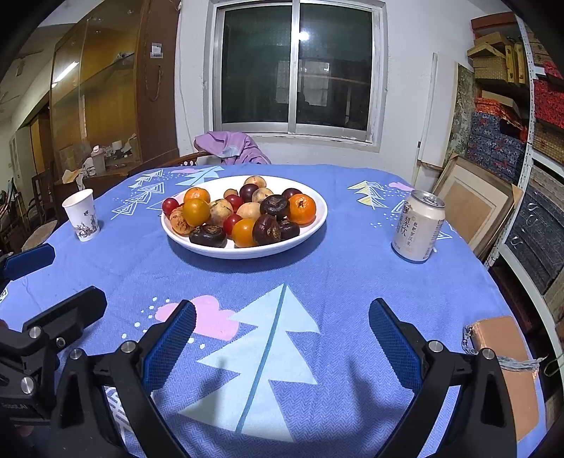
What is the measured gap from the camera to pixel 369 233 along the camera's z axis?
0.332 m

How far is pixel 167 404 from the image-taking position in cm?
11.7

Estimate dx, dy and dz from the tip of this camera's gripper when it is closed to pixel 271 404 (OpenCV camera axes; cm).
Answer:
(-1.0, 8.8, 0.0)

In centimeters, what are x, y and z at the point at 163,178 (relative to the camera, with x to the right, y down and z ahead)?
(-34.1, -17.6, 53.1)

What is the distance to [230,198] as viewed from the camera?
13.49 inches

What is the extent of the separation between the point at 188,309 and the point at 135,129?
1287mm

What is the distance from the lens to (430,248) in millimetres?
256

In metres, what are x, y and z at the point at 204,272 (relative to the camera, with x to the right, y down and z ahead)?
(-0.094, 0.038, 0.248)

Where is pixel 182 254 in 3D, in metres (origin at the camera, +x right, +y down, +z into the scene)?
(-0.137, 0.019, 0.273)

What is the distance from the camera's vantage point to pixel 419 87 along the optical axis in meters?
0.912

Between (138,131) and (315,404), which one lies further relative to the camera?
(138,131)

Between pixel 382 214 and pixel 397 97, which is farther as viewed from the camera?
pixel 397 97

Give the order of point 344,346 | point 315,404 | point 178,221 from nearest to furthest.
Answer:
1. point 315,404
2. point 344,346
3. point 178,221

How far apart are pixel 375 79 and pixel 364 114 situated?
0.908 feet

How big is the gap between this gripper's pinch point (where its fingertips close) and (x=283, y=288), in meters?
0.106

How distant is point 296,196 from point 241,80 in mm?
1403

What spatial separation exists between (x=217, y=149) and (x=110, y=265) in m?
0.996

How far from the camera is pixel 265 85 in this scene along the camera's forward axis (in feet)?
3.941

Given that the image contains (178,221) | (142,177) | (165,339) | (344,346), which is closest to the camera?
(165,339)

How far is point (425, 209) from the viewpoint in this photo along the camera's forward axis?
232 mm

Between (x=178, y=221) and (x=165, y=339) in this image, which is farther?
(x=178, y=221)

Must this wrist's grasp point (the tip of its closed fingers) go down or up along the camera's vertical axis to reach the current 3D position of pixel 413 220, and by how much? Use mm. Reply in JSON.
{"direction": "up", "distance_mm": 63}

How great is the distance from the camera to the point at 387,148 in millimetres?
1215

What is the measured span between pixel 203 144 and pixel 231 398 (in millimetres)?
1218

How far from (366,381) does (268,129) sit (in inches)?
59.87

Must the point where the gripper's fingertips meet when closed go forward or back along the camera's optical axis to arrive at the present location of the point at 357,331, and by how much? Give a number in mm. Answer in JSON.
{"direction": "forward", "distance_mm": 57}

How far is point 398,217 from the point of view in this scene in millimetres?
376
